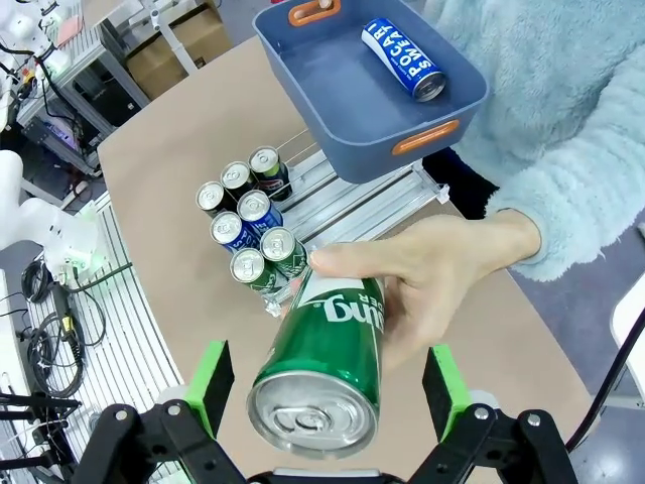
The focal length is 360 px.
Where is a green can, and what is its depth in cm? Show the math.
Location: (256, 272)
Opposite edges: (245, 284), (267, 261)
Apparent size = sqrt((267 - 245)^2 + (284 - 261)^2) = 32 px
Real size ≈ 4.6 cm
Distance = focal length * real size / apparent size = 360 * 4.6 / 32 = 51.7 cm
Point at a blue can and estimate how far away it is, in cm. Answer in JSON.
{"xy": [406, 61], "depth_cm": 40.4}
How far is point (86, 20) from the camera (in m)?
1.17
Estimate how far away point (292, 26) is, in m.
0.45
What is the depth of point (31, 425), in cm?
73.0
